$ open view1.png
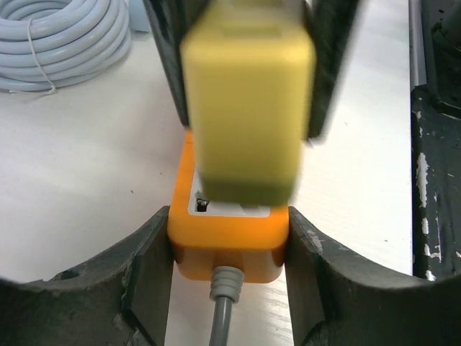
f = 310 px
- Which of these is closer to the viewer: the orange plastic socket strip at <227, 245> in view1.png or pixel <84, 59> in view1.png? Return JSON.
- {"estimate": "orange plastic socket strip at <227, 245> in view1.png"}
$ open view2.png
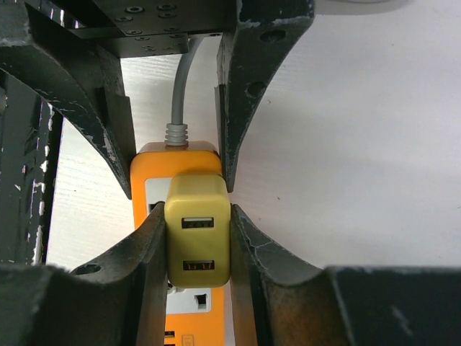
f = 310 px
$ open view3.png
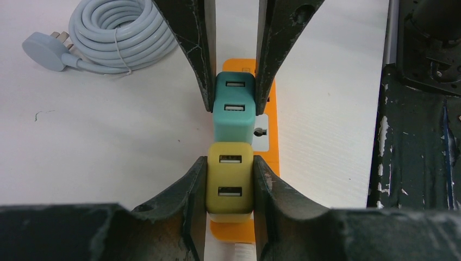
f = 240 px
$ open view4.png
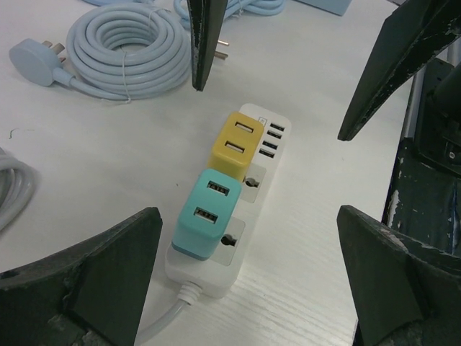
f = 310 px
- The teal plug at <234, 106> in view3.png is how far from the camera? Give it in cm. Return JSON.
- {"estimate_cm": 14.1}
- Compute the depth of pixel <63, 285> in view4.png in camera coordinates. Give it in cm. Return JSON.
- {"estimate_cm": 7.5}
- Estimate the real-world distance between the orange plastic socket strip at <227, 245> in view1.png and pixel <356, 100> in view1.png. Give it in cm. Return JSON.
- {"estimate_cm": 19.3}
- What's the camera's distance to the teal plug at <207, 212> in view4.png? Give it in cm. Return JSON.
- {"estimate_cm": 16.9}
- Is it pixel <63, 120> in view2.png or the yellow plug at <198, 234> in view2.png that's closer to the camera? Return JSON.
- {"estimate": "yellow plug at <198, 234> in view2.png"}
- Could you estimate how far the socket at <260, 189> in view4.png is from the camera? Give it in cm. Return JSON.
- {"estimate_cm": 23.4}
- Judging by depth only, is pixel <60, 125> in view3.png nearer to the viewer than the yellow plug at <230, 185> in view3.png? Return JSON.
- {"estimate": false}
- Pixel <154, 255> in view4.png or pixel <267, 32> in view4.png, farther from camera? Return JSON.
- {"estimate": "pixel <267, 32> in view4.png"}
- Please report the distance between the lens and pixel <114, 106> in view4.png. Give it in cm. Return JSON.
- {"estimate_cm": 29.0}
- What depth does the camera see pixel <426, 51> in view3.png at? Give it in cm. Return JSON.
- {"estimate_cm": 27.5}
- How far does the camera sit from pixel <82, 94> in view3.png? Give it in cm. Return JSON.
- {"estimate_cm": 23.3}
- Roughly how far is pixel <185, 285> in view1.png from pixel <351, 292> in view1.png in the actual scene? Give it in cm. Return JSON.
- {"estimate_cm": 11.5}
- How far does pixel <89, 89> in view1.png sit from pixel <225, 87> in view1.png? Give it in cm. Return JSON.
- {"estimate_cm": 19.5}
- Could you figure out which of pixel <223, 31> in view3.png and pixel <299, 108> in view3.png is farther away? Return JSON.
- {"estimate": "pixel <223, 31> in view3.png"}
